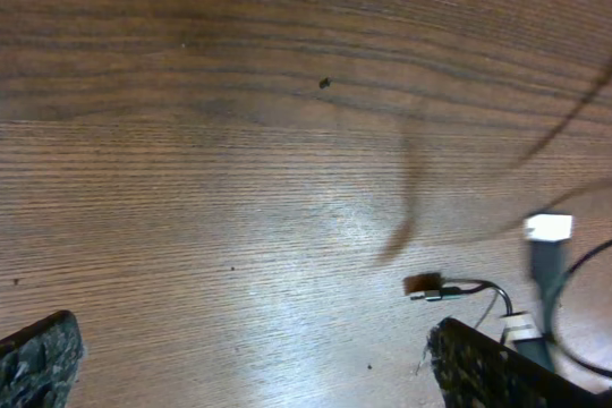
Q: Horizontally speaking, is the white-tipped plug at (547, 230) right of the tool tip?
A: yes
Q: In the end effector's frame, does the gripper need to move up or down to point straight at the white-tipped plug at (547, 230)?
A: down
